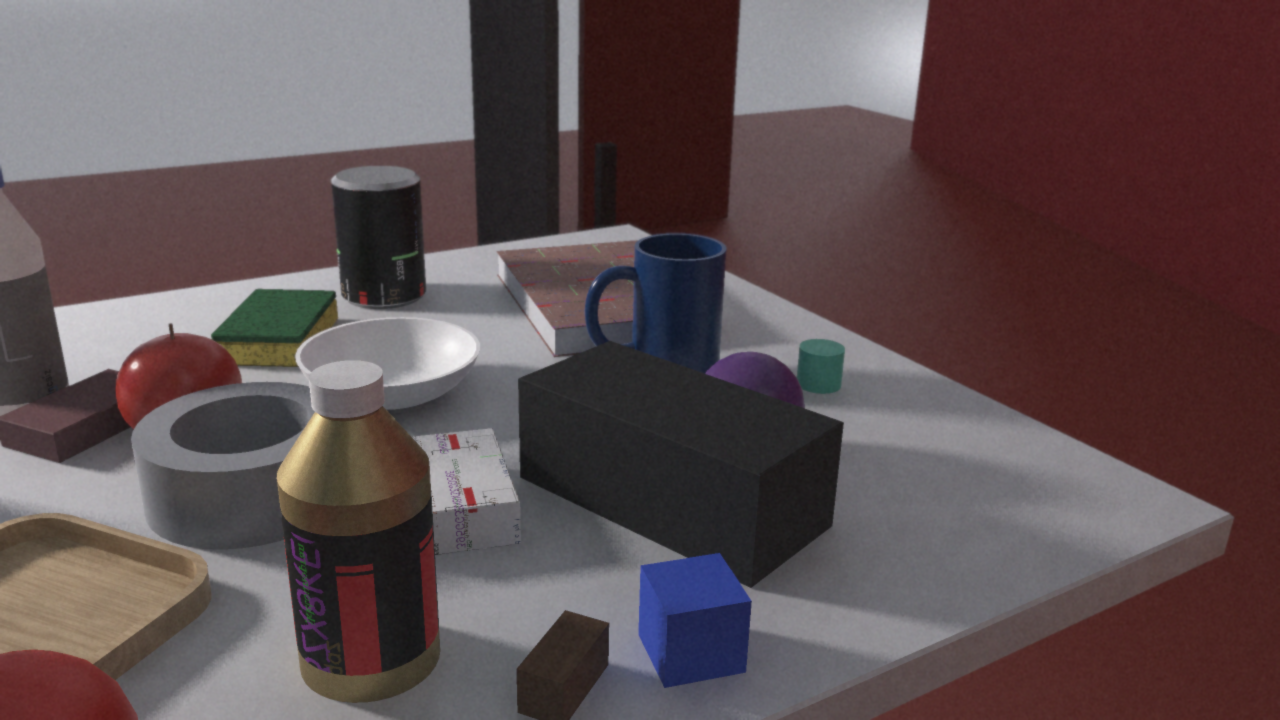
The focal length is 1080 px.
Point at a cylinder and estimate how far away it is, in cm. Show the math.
Location: (820, 365)
Edge pixels: (818, 393), (822, 339)
Size in pixels = sqrt((822 - 818)^2 + (393 - 339)^2) = 54 px
Real size ≈ 4.0 cm
Depth = focal length * real size / size in pixels = 1080 * 4.0 / 54 = 80.0 cm
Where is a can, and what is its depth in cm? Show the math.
Location: (379, 236)
Edge pixels: (336, 239), (422, 235)
Size in pixels = sqrt((422 - 336)^2 + (239 - 235)^2) = 86 px
Real size ≈ 7.1 cm
Depth = focal length * real size / size in pixels = 1080 * 7.1 / 86 = 89.2 cm
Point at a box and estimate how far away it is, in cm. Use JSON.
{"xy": [681, 456], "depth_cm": 57.0}
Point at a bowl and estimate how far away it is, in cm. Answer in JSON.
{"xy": [398, 355], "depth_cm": 81.4}
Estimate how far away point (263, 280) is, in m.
0.993
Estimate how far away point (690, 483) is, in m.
0.572
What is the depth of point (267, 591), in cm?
55.3
